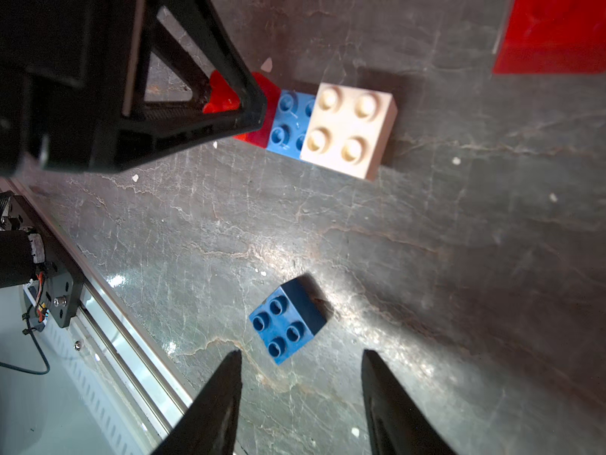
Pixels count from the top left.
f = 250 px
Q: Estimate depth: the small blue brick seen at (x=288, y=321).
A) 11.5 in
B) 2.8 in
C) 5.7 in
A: C
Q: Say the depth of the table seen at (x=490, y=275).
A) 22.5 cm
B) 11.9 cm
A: B
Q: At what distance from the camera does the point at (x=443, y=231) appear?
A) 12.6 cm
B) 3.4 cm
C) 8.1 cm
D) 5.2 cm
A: A
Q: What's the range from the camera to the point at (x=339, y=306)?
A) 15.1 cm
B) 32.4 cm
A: A
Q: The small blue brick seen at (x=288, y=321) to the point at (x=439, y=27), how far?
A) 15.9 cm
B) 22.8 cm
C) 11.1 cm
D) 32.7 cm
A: A
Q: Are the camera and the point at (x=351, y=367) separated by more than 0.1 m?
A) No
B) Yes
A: B
